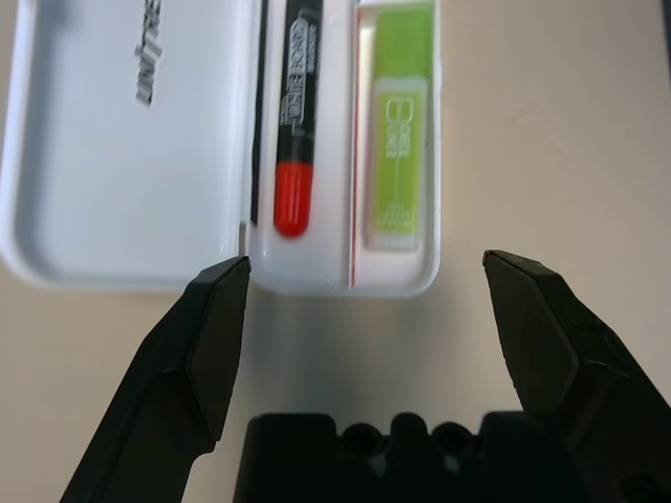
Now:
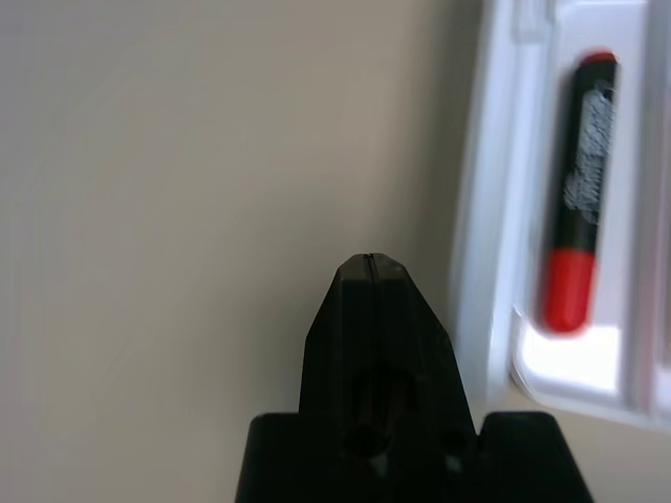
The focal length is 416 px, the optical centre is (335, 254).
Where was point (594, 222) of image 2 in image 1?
[304, 134]
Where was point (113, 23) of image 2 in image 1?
out of view
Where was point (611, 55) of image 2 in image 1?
out of view
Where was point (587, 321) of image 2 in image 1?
[310, 222]
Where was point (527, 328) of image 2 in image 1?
[264, 237]
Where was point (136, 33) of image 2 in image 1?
out of view
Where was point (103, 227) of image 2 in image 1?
out of view
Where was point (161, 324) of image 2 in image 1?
out of view
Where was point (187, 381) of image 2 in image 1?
out of view
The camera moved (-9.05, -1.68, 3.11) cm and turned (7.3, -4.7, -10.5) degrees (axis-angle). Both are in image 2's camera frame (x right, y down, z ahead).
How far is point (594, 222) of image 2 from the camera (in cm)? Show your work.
Same point in image 1: (304, 134)
Lens distortion: small
Without the rotation = (304, 134) rotated by (-7.3, 4.7, 10.5) degrees = (355, 189)
Parallax in x = 355 - 594 = -239 px
Pixels from centre = 355 - 335 = 20 px
Depth = (focal length · move right - pixels from centre · move ahead) / parallax = (416 · (-9.05) - 20 · 3.11) / (-239) = (-3764.8 - 62.2) / (-239) = -3827 / (-239) = 16.0 cm
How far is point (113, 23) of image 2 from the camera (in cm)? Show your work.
Same point in image 1: out of view, so can't triangulate
Depth ≈ 24.8 cm
